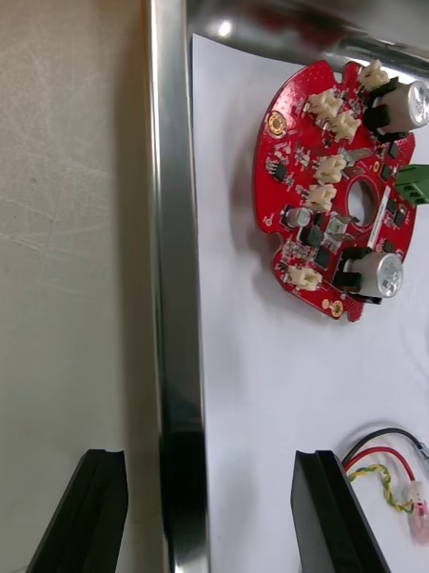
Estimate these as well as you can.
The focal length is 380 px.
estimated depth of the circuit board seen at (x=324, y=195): 12.5 cm
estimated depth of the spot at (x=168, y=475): 10.2 cm
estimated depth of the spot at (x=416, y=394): 17.2 cm
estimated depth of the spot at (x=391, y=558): 16.5 cm
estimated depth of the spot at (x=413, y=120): 13.4 cm
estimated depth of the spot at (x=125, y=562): 11.7 cm
